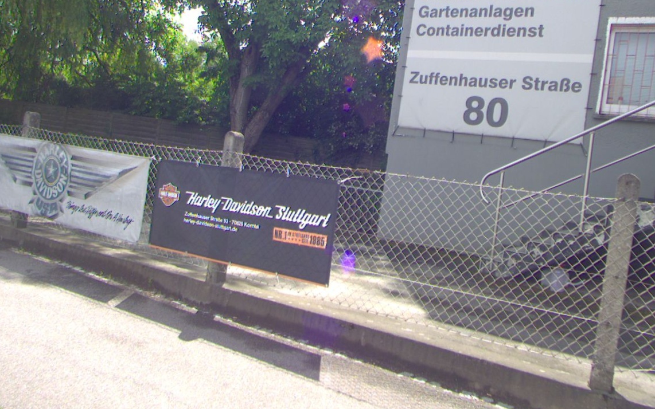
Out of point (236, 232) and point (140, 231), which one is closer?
point (236, 232)

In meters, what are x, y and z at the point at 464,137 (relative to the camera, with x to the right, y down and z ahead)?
(2.25, -1.07, 9.20)

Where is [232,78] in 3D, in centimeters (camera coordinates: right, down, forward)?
(-280, -359, 1660)

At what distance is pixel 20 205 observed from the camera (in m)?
6.35

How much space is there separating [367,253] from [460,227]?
1860 mm

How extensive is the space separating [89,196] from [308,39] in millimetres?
8337

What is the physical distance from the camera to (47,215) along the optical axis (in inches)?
240

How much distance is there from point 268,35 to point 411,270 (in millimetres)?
9870

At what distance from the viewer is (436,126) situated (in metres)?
9.40

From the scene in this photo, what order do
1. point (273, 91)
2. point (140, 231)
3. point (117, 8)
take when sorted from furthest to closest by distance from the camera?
point (117, 8), point (273, 91), point (140, 231)

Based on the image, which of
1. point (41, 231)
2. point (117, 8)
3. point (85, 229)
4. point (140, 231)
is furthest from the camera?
point (117, 8)

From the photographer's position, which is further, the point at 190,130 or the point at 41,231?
the point at 190,130

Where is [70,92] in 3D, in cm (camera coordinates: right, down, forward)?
(-943, -396, 2072)

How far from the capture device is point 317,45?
15.8m

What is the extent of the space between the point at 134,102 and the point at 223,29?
6175 mm

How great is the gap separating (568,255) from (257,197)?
413 centimetres

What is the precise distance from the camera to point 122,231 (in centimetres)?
552

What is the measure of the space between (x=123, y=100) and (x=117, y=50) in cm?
328

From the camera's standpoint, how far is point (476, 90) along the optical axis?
9070 mm

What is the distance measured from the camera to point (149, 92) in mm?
18333

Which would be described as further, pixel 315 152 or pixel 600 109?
pixel 315 152

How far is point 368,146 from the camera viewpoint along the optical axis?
16.3 meters

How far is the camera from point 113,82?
21.5 meters
